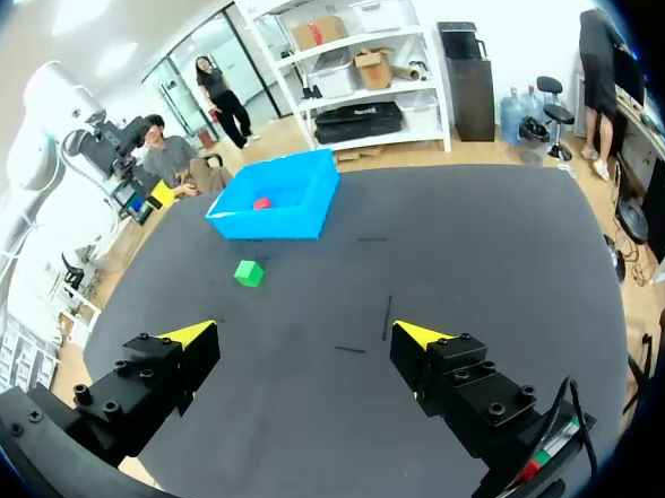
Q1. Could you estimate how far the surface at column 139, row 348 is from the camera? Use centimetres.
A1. 6 cm

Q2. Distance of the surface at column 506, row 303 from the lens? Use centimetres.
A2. 22 cm

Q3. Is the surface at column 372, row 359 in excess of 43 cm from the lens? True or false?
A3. False

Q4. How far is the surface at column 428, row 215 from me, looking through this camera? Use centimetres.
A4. 34 cm

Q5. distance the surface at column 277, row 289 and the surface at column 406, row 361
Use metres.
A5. 0.28 m

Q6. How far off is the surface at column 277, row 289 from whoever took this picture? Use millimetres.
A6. 349 mm

